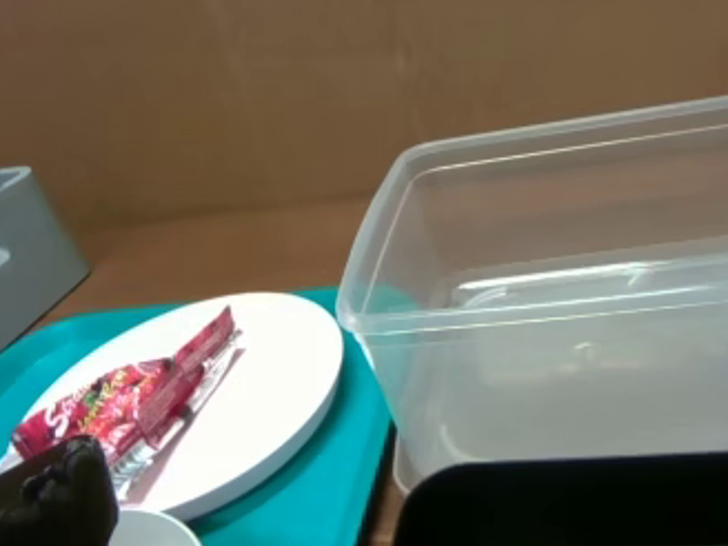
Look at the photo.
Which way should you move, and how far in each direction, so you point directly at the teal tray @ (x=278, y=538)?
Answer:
8.0cm left, 19.8cm down.
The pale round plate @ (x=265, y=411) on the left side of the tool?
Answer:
Yep.
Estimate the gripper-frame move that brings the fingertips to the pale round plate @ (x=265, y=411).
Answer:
10.4cm left, 19.0cm down, 23.8cm forward.
